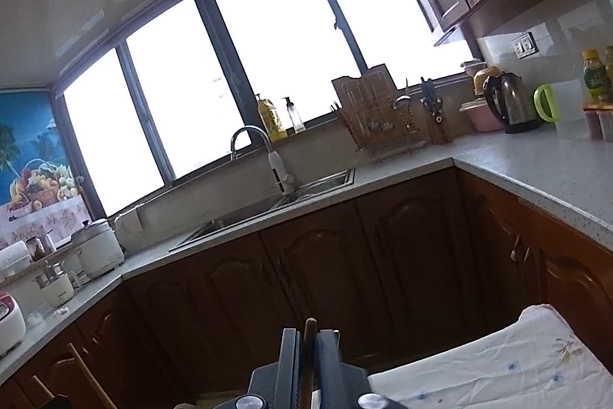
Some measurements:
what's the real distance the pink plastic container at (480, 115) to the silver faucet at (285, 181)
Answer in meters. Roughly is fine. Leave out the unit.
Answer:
0.92
